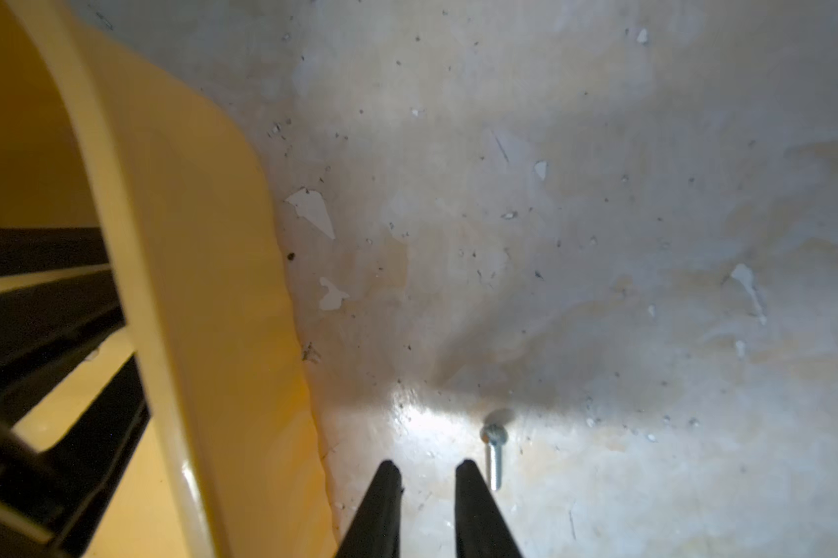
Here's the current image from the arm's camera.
> am i left of the screw at x=493, y=431
(A) Yes
(B) No
(A) Yes
> how far in front of the tool tip is the screw at x=493, y=431, along the approach
(A) 1.6 inches
(B) 0.9 inches
(B) 0.9 inches
